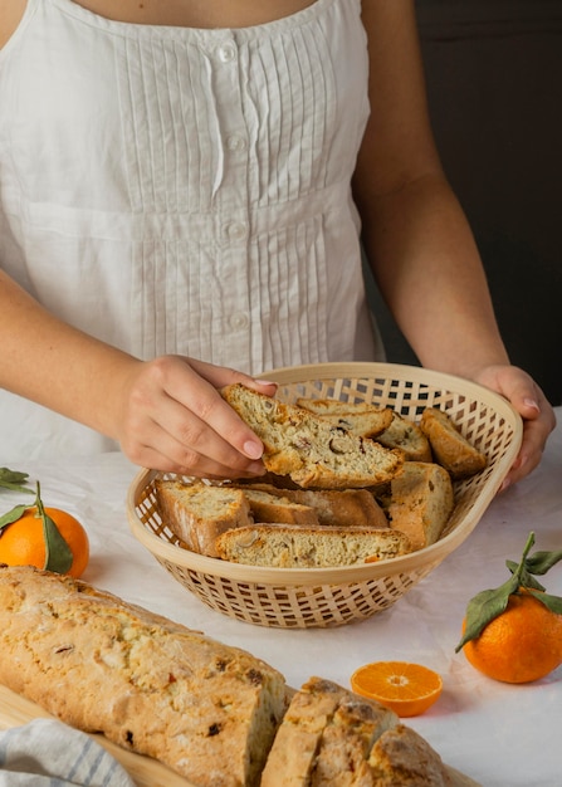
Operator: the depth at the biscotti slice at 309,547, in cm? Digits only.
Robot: 102.5
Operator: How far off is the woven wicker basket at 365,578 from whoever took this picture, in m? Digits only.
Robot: 0.985
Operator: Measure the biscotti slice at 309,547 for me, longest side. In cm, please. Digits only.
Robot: 11.6
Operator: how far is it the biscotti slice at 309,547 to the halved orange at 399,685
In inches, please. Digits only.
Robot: 4.4
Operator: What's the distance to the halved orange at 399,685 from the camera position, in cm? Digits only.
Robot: 95.7
